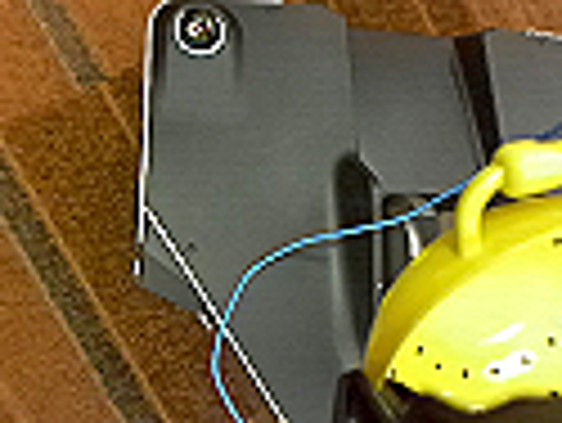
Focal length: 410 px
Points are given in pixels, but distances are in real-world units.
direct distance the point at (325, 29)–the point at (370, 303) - 317mm
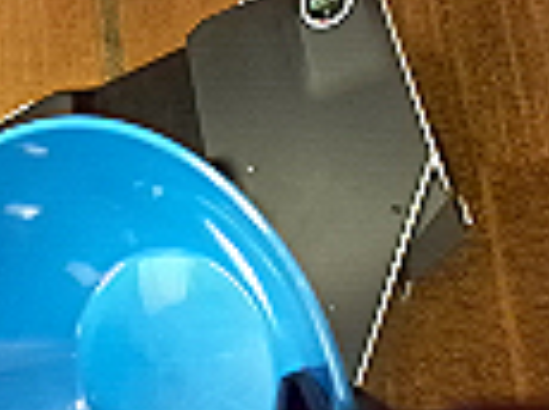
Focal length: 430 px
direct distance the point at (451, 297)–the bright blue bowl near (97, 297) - 583mm
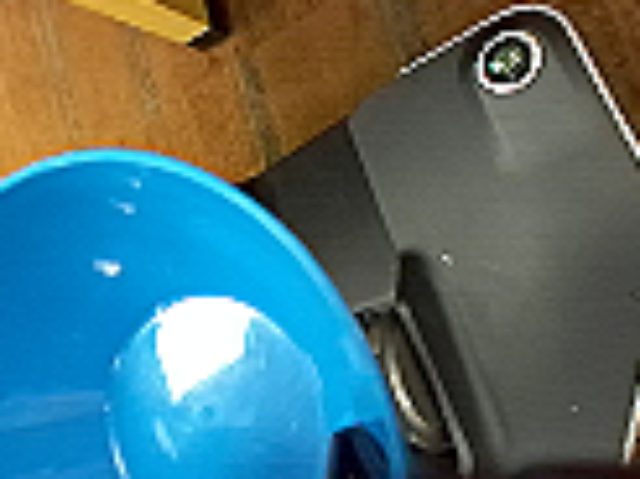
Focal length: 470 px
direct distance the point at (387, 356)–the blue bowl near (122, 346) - 313mm
